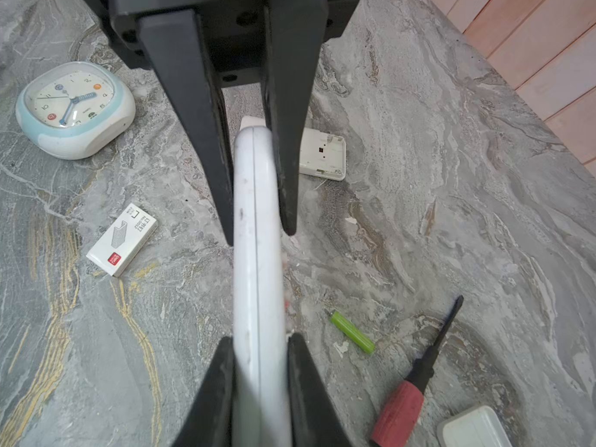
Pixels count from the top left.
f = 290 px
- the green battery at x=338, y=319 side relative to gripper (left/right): Right
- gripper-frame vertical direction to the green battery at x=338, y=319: Down
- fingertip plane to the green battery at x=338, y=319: 12 cm
